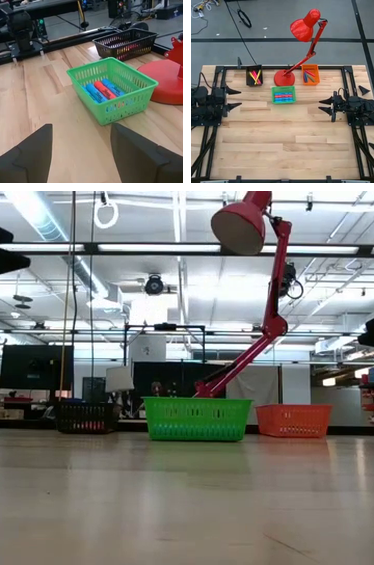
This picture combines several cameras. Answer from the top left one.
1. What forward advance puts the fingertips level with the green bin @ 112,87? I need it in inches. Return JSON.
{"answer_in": 10.2}
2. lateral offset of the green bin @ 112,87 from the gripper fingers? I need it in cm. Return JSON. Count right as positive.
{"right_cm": 8.5}
